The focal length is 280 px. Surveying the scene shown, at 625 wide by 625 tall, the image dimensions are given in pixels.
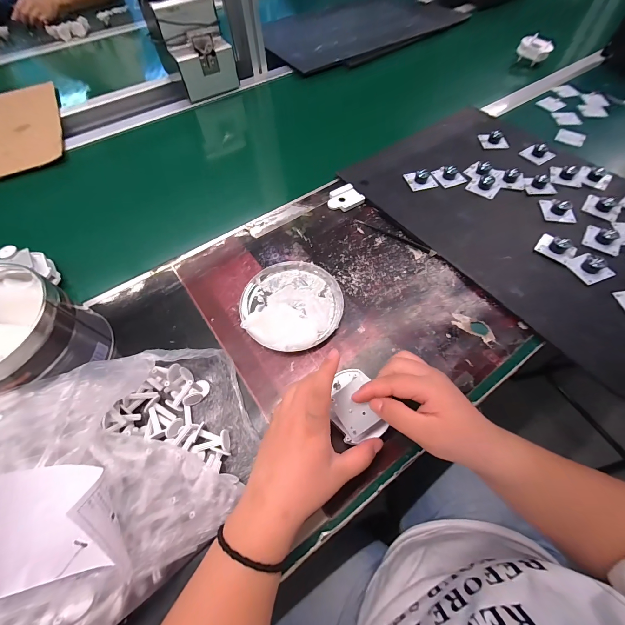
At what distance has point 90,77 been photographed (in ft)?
4.103

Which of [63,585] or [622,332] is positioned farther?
[622,332]

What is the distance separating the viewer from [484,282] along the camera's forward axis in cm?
37.8

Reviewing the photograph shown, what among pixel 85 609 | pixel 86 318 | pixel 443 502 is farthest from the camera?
pixel 443 502

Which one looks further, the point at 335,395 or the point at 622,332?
the point at 622,332

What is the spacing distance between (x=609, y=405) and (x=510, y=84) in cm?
92.4

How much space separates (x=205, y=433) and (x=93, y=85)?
1738mm

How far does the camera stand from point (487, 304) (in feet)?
1.193

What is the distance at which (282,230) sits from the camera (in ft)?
1.438

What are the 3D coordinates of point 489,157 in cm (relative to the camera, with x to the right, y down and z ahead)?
(32.3, -28.2, 51.7)

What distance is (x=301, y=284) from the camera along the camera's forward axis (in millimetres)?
389

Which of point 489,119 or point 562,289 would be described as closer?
point 562,289

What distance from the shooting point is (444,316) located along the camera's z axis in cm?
35.8

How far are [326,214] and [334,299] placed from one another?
0.162m

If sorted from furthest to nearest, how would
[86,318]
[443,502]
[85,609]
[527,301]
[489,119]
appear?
[489,119], [443,502], [527,301], [86,318], [85,609]

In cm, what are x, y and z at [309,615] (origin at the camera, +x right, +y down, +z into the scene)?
(-0.4, 36.7, 34.4)

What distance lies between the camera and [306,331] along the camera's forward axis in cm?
34.5

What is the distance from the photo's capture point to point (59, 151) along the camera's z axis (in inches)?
21.71

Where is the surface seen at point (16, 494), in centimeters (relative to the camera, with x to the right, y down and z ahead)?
(-20.9, 12.8, 20.0)

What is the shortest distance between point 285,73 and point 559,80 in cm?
62.6

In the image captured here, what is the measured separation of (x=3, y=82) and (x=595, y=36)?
291.5cm

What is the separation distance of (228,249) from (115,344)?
19.2 centimetres

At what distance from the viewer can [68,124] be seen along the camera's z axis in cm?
62.2
